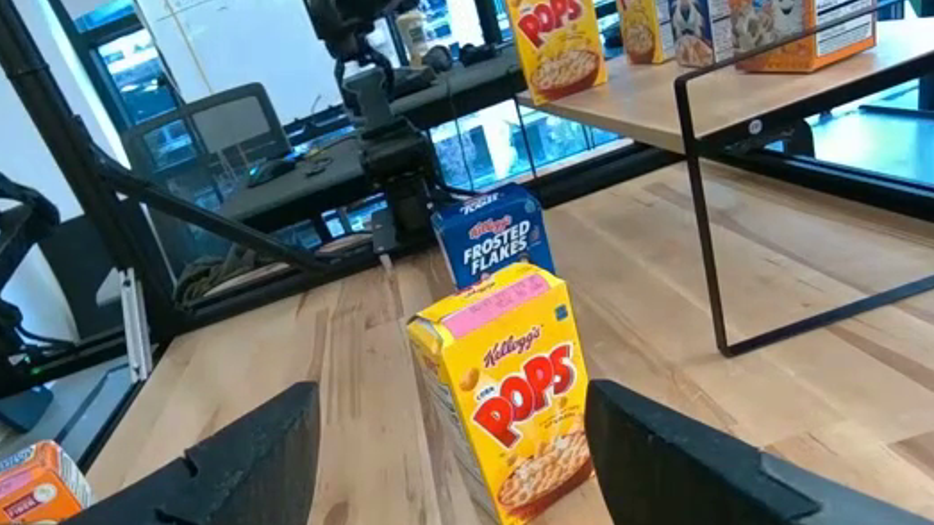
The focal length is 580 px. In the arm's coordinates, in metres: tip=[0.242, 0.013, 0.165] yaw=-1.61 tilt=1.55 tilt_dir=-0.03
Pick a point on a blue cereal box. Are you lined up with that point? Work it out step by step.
Blue cereal box: at (488, 229)
Where the gripper would land if lowered straight down: below the picture
Offset right in the picture ~ 0.030 m
Offset up in the picture ~ 0.313 m
Picture right, in the arm's axes = (cos(yaw), sin(yaw)) = (cos(-1.61), sin(-1.61)) = (-0.039, -0.999)
Picture up, in the arm's axes = (-sin(yaw), cos(yaw)) = (0.999, -0.039)
Move = offset right * picture right + offset up * picture up = 0.030 * (-0.039, -0.999) + 0.313 * (0.999, -0.039) = (0.312, -0.042) m
Target = tip + move = (0.242, 0.013) + (0.312, -0.042) = (0.554, -0.029) m
Length of the move = sqrt(0.312**2 + (-0.042)**2) = 0.315 m
Lined up (within 0.02 m)? 0.315 >= 0.02, so no
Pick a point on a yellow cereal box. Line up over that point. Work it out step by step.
Yellow cereal box: at (495, 345)
Where the gripper would land if lowered straight down: below the picture
Offset right in the picture ~ 0.010 m
Offset up in the picture ~ 0.152 m
Picture right, in the arm's axes = (cos(yaw), sin(yaw)) = (cos(-1.61), sin(-1.61)) = (-0.039, -0.999)
Picture up, in the arm's axes = (-sin(yaw), cos(yaw)) = (0.999, -0.039)
Move = offset right * picture right + offset up * picture up = 0.010 * (-0.039, -0.999) + 0.152 * (0.999, -0.039) = (0.151, -0.016) m
Target = tip + move = (0.242, 0.013) + (0.151, -0.016) = (0.393, -0.003) m
Length of the move = sqrt(0.151**2 + (-0.016)**2) = 0.152 m
Lined up before moving (within 0.02 m)? 0.152 >= 0.02, so no
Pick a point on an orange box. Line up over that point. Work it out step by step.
Orange box: at (31, 491)
Where the gripper would land if lowered straight down: below the picture
Offset right in the picture ~ -0.224 m
Offset up in the picture ~ 0.128 m
Picture right, in the arm's axes = (cos(yaw), sin(yaw)) = (cos(-1.61), sin(-1.61)) = (-0.039, -0.999)
Picture up, in the arm's axes = (-sin(yaw), cos(yaw)) = (0.999, -0.039)
Move = offset right * picture right + offset up * picture up = -0.224 * (-0.039, -0.999) + 0.128 * (0.999, -0.039) = (0.137, 0.219) m
Target = tip + move = (0.242, 0.013) + (0.137, 0.219) = (0.379, 0.232) m
Length of the move = sqrt(0.137**2 + 0.219**2) = 0.258 m
Lined up before moving (within 0.02 m)? 0.258 >= 0.02, so no
